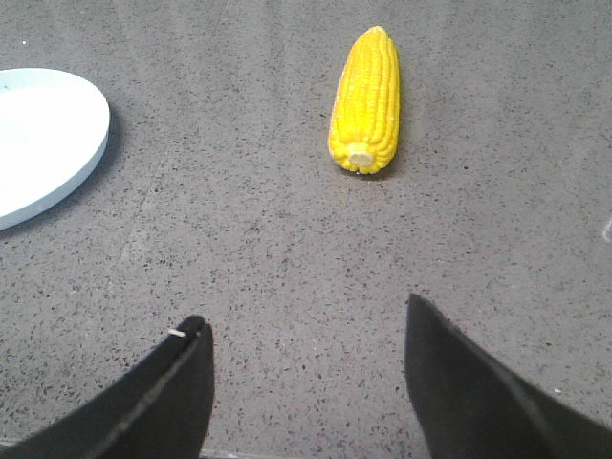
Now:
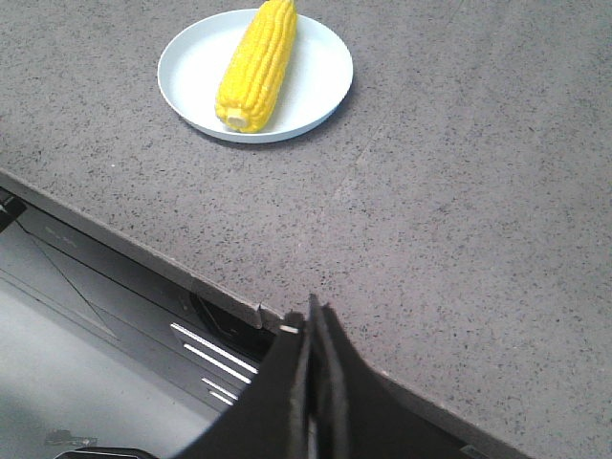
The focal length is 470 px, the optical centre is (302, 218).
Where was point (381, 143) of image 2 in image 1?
[166, 179]
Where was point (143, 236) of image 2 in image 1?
out of view
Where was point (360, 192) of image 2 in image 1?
[153, 242]
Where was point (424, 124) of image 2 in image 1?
[211, 144]
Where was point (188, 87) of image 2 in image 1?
out of view
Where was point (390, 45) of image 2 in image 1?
[154, 74]
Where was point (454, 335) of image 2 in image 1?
[303, 367]
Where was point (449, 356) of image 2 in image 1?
[304, 397]
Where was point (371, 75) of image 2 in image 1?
[139, 109]
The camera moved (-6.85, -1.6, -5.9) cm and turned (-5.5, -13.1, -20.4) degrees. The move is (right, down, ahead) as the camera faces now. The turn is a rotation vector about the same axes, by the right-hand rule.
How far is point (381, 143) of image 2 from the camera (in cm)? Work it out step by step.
Same point in image 1: (166, 179)
Lens distortion: small
With the camera's turn undone = (166, 179) rotated by (5.5, 13.1, 20.4) degrees = (303, 110)
Shift in x = 303 - 381 = -78 px
Pixels from centre = 303 - 302 = 1 px
Depth = (focal length * move right - pixels from centre * move ahead) / shift = (470 * (-6.85) - 1 * (-5.9)) / (-78) = (-3219.5 - (-5.9)) / (-78) = -3213.6 / (-78) = 41.2 cm
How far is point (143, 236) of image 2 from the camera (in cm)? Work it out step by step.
Same point in image 1: out of view, so can't triangulate
Depth by eye ≈ 36.0 cm
